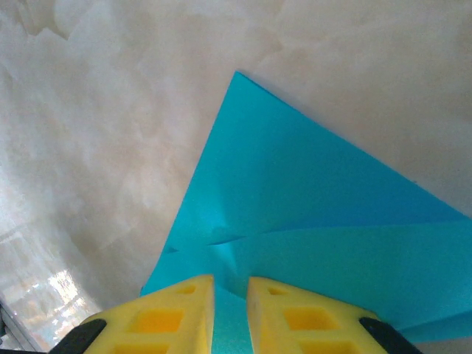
Before approaching the blue paper at <287, 204>, the arm must first move 0.013 m to the right and 0.033 m up.
